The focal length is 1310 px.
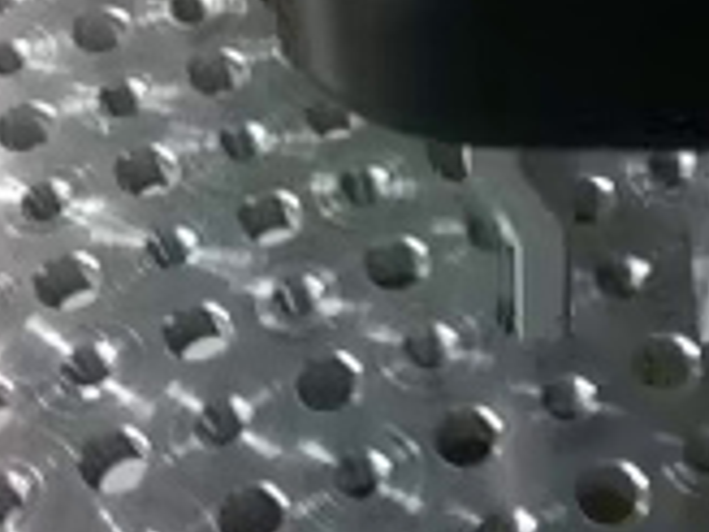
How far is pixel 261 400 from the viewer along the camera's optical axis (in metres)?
0.177

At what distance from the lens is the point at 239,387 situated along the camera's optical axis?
178mm

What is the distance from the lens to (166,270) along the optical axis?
0.619 ft

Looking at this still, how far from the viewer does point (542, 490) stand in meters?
0.166

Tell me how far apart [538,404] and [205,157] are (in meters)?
0.063

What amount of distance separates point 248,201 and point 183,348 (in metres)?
0.024

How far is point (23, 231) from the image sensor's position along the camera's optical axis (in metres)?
0.195

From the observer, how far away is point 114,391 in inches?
7.10

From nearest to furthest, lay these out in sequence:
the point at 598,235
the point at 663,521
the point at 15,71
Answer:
1. the point at 663,521
2. the point at 598,235
3. the point at 15,71

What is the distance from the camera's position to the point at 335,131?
0.200 meters

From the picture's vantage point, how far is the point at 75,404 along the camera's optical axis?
0.180 m

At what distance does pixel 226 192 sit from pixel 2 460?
47 millimetres

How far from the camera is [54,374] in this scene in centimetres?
18.3

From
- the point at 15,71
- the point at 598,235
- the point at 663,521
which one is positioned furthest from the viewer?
the point at 15,71

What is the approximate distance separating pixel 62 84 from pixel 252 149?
3.2 centimetres

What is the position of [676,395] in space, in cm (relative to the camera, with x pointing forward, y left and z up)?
(16.9, -4.2, -1.7)

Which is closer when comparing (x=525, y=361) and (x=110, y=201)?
(x=525, y=361)

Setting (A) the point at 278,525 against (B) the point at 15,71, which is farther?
(B) the point at 15,71

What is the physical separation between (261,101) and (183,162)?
0.015 meters

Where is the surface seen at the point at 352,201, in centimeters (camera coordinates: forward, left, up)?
(19.1, 0.0, 0.9)

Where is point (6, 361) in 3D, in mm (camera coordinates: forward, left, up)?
(185, 46, -13)

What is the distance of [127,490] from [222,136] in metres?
0.055
